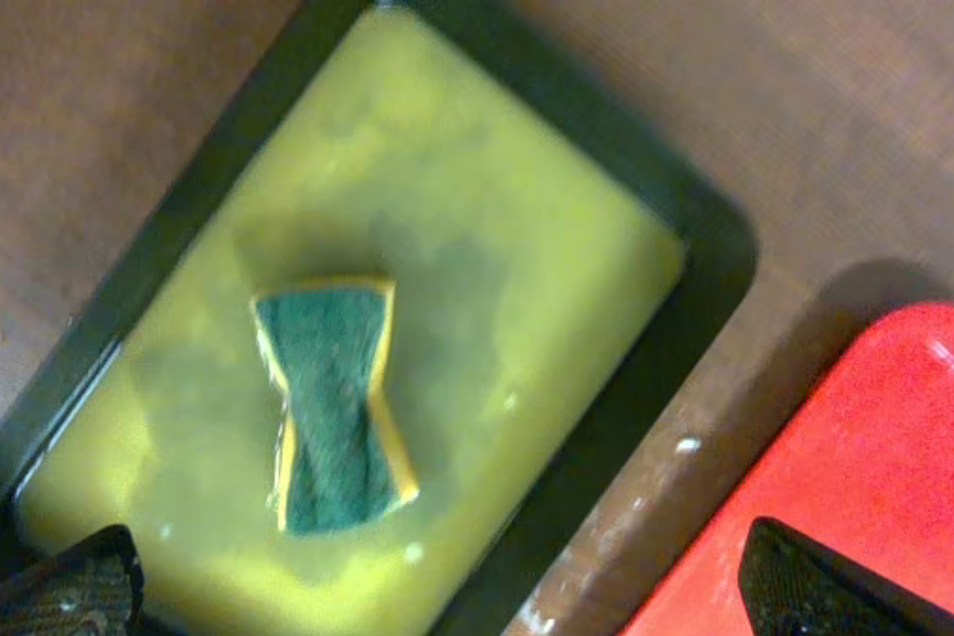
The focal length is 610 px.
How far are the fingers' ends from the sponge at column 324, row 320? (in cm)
about 13.6 centimeters

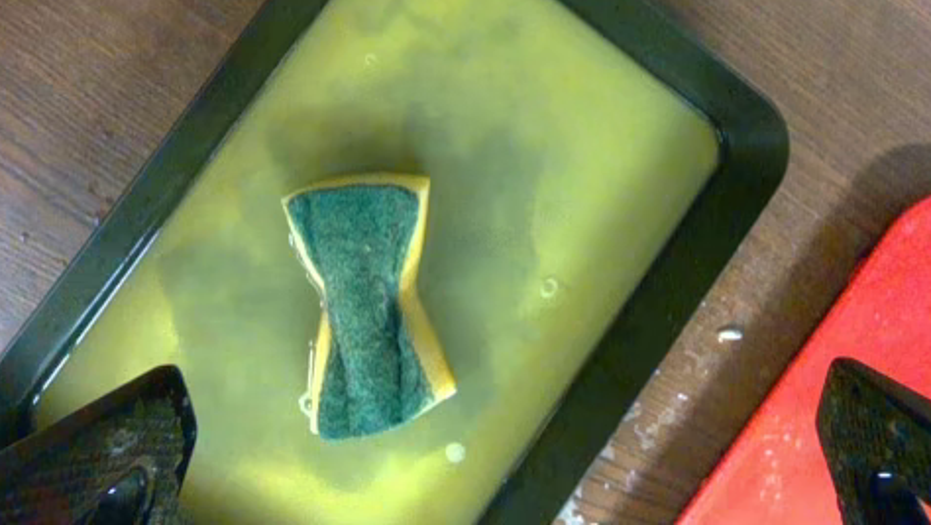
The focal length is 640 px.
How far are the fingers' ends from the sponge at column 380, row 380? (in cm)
about 14.9 centimeters

